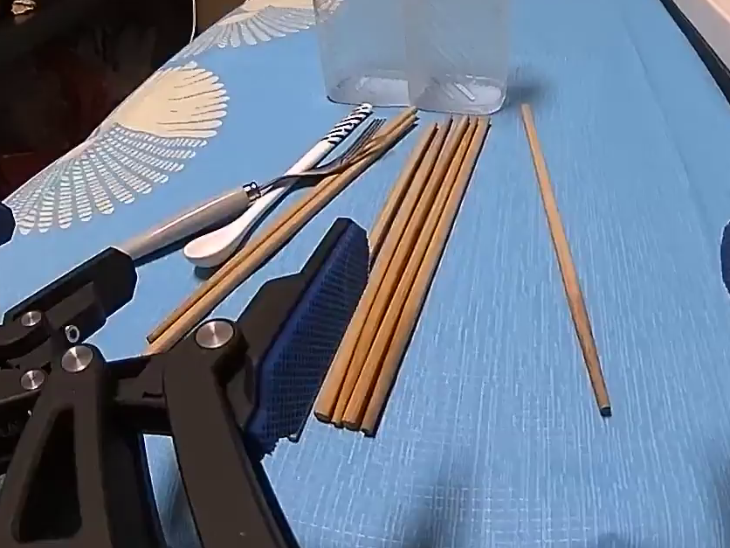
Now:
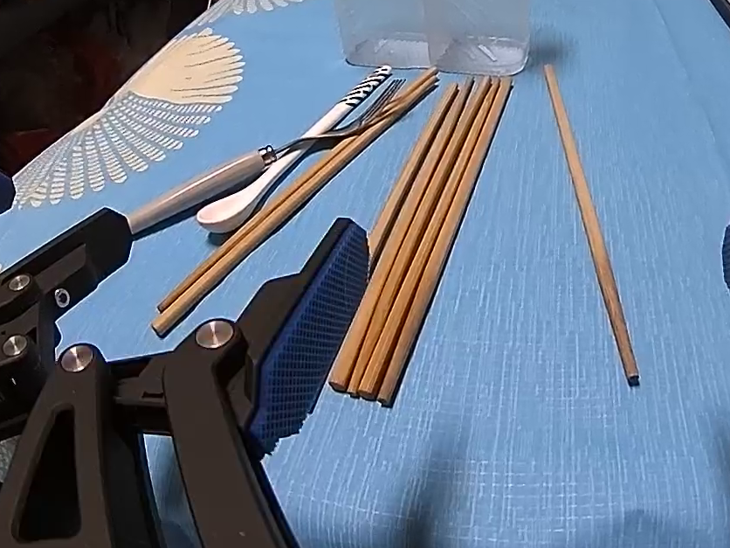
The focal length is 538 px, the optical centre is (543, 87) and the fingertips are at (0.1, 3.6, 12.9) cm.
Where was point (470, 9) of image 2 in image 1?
[448, 47]
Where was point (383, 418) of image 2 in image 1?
[367, 446]
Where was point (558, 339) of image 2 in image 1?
[534, 373]
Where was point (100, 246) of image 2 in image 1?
[107, 284]
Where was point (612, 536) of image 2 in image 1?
out of view
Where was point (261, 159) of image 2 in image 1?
[246, 195]
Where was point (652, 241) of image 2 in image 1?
[626, 279]
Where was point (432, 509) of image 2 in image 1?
[415, 532]
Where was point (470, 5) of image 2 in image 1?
[448, 44]
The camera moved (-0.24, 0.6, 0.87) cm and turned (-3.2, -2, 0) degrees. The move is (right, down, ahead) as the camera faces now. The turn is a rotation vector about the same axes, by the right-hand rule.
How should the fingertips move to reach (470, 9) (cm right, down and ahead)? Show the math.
Match in image 1: (448, 47)
Lens distortion: small
With the camera's turn undone = (448, 47) rotated by (3.2, 2, 0) degrees = (467, 17)
Parallax in y = 17 - 9 = 8 px, too small to triangulate
Estimated depth: about 36.4 cm
Right of the camera = (x - centre x) * depth / focal length = (470 - 543) * 36.4 / 538 = -4.9 cm
Down from the camera = (y - centre y) * depth / focal length = (9 - 87) * 36.4 / 538 = -5.3 cm
Offset = (right, down, depth) - fingertips = (-4.9, -5.3, 36.4) - (0.1, 3.6, 12.9) = (-5.0, -8.9, 23.5) cm
If I closed now, would that point be between the fingertips? no
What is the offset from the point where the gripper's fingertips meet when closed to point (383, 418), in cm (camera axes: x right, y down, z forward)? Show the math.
Match in image 1: (367, 446)
Lens distortion: too large to triangulate
Estimated depth: about 15.3 cm
Right of the camera: about -5.5 cm
Down from the camera: about 11.3 cm
Offset = (right, down, depth) - fingertips = (-5.5, 11.3, 15.3) - (0.1, 3.6, 12.9) = (-5.6, 7.7, 2.4) cm
If I closed now, would that point be between the fingertips? no
